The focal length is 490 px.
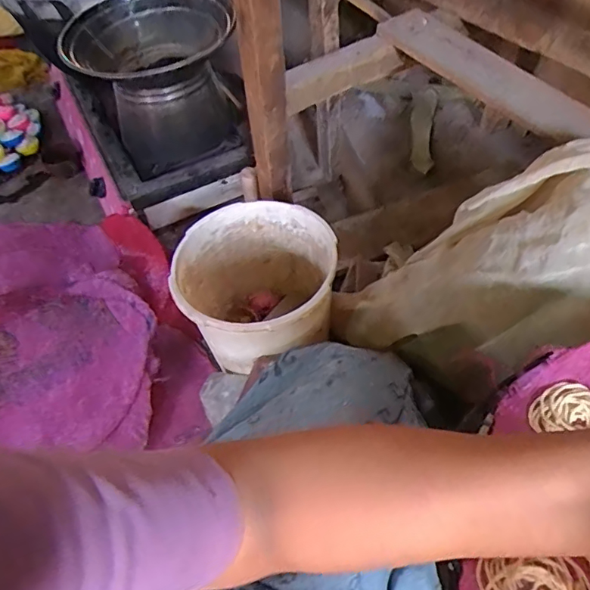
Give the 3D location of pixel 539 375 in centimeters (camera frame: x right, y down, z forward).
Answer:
(19.9, 6.5, 40.1)

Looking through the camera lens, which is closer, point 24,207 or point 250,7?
point 250,7

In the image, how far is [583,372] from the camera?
400mm

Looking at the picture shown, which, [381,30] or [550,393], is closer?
[550,393]

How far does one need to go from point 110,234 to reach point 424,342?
702 mm

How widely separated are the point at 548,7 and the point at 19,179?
4.157 ft

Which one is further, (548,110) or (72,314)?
(72,314)

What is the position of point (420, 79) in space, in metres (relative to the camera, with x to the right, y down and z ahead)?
(0.363, -0.627, 1.433)

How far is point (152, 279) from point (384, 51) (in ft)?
1.885

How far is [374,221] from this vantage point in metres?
1.036

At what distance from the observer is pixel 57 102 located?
1.261 metres

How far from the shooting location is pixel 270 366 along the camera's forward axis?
0.649m

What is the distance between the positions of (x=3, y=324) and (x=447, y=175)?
99.2cm

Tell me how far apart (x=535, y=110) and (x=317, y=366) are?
47.7 centimetres

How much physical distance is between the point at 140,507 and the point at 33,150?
1219 millimetres

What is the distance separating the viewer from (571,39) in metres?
0.747

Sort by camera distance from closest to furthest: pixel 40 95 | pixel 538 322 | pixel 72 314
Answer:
1. pixel 538 322
2. pixel 72 314
3. pixel 40 95

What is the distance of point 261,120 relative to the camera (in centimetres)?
76.7

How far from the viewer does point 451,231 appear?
71.8cm

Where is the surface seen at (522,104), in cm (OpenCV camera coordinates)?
(32.3, -27.2, 70.2)

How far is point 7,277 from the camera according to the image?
1.047 metres

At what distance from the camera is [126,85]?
2.754ft

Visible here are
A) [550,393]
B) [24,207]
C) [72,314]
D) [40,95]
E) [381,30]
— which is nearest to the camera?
[550,393]
